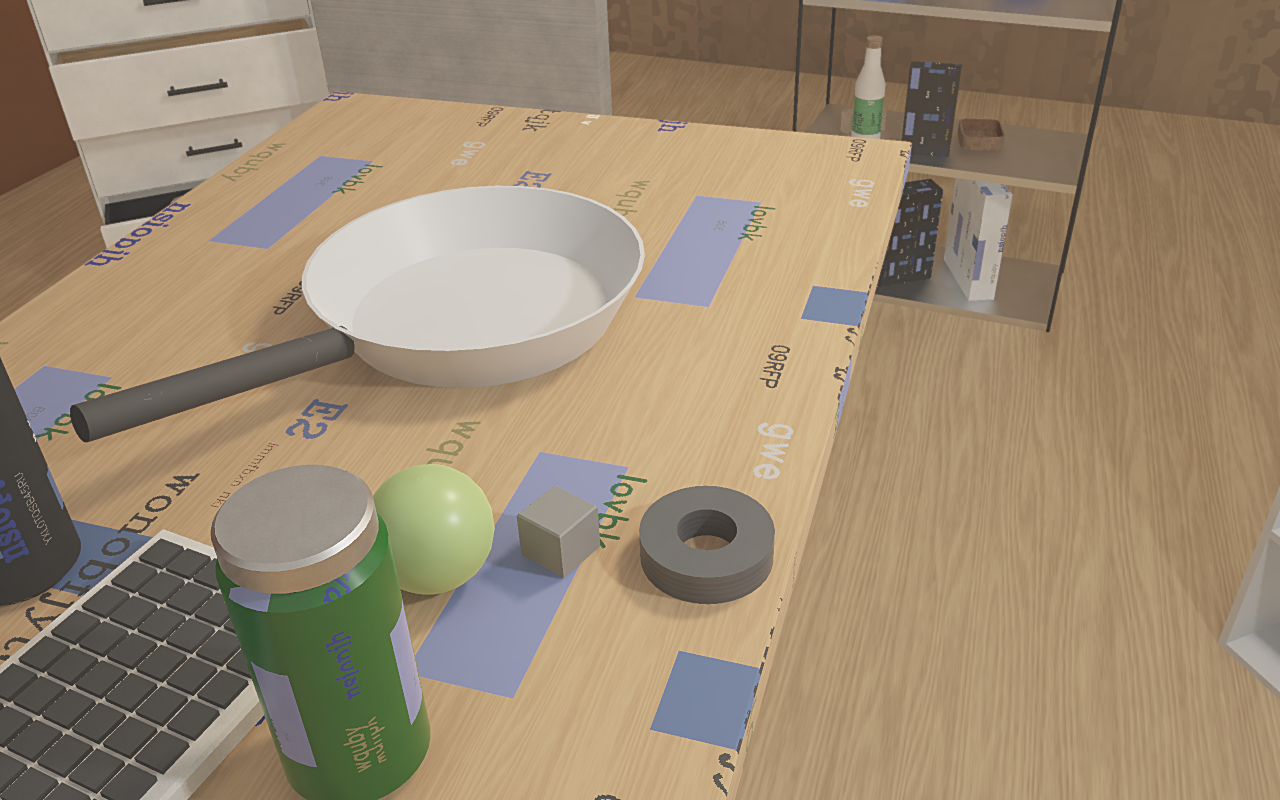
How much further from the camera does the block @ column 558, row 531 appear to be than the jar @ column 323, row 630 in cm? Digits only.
16.1
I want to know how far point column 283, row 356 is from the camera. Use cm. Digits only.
68.3
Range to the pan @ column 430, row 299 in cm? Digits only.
82.5
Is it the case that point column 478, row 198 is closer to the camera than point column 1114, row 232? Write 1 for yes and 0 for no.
1
